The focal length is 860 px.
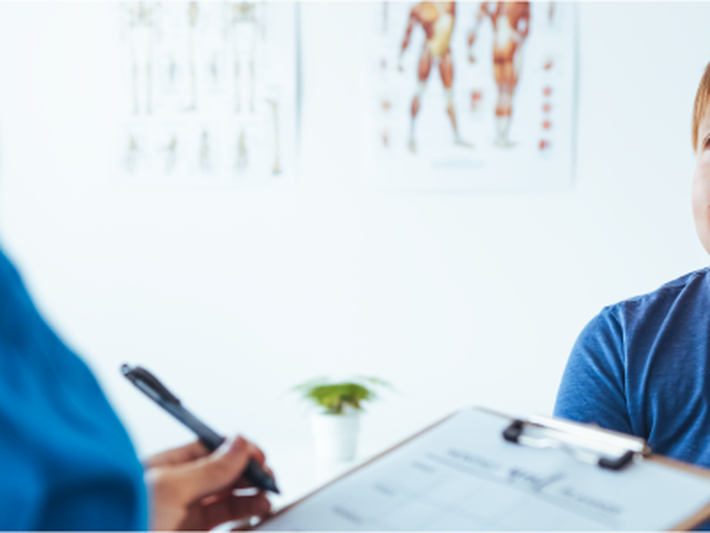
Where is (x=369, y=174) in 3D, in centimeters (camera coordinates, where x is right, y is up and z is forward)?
(4, 21, 200)

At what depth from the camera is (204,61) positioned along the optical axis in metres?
2.12

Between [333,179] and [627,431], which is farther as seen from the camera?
[333,179]

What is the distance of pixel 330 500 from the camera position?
546 mm

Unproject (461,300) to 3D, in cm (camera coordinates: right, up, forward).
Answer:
(24, -8, 195)

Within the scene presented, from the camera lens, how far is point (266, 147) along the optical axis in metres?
2.08

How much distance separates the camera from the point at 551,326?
187 centimetres

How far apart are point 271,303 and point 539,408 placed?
0.69 metres

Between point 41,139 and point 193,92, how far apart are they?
43 centimetres

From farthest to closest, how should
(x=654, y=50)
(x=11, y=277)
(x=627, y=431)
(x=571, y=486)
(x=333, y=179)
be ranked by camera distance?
(x=333, y=179) > (x=654, y=50) > (x=627, y=431) > (x=571, y=486) > (x=11, y=277)

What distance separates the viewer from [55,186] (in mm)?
2288

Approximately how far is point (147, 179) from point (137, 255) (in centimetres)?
19

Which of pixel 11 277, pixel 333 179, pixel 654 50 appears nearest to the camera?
pixel 11 277

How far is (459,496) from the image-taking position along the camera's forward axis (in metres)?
0.52

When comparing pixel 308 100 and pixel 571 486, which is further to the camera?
pixel 308 100

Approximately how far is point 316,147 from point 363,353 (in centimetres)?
50

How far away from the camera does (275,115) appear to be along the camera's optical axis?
2064 millimetres

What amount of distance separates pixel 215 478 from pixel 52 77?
1954mm

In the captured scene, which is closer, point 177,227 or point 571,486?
point 571,486

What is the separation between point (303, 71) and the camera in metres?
2.04

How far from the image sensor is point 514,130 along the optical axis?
1.86 metres

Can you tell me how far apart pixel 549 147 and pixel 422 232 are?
35 centimetres

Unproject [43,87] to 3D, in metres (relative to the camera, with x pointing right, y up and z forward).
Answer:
(-0.77, 0.45, 2.27)
